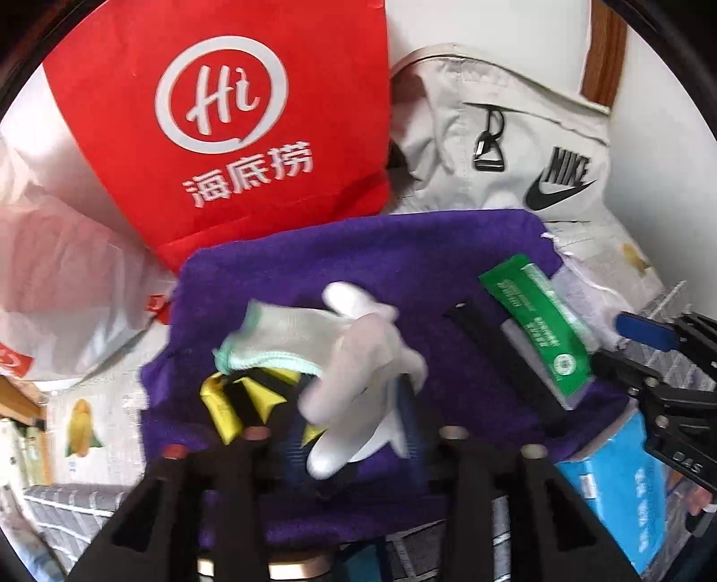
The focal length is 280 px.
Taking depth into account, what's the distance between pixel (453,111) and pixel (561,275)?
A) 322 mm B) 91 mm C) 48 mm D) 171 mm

D) 171 mm

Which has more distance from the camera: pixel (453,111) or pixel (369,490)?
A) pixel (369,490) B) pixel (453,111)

B) pixel (453,111)

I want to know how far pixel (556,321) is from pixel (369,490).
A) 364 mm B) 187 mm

B) 187 mm

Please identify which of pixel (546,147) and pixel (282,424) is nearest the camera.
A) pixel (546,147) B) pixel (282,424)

B) pixel (282,424)

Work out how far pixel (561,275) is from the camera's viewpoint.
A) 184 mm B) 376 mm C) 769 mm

A) 184 mm

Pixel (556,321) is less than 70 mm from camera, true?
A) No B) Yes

A) No

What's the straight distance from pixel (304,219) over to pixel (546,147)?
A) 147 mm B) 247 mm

B) 247 mm

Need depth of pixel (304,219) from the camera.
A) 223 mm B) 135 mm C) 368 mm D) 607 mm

A) 223 mm

